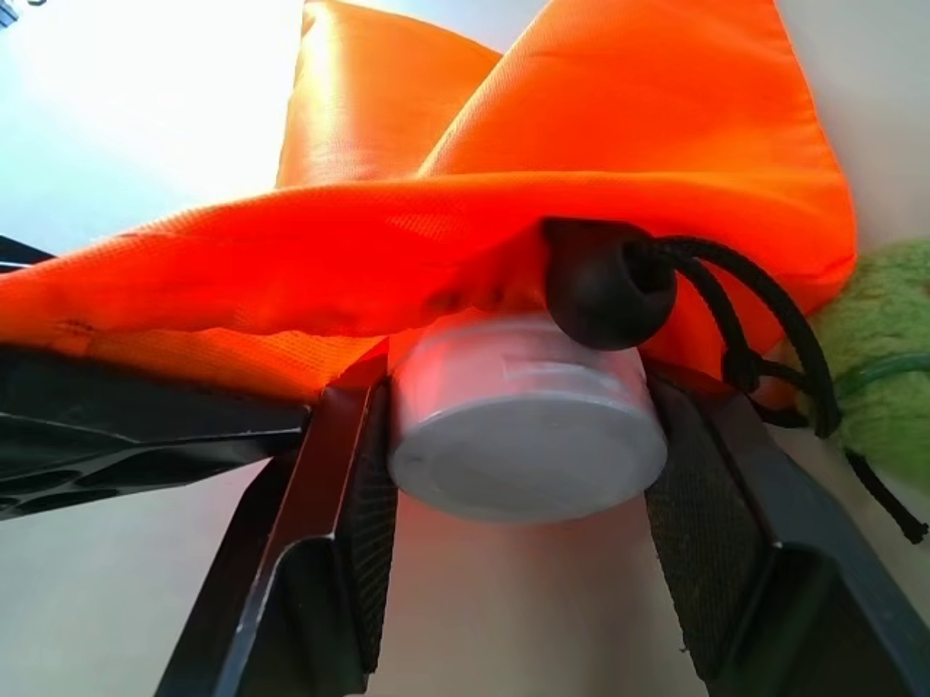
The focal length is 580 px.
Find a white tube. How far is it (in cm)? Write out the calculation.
Pixel: (516, 421)
Opposite edges: (395, 418), (657, 418)
Apparent span = 657 − 395 = 262 px
Real span ≈ 3.4 cm
Depth = focal length × real span / apparent span = 580 × 3.4 / 262 = 7.5 cm
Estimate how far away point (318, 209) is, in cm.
6.6
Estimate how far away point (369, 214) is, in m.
0.067
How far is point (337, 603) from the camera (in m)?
0.062
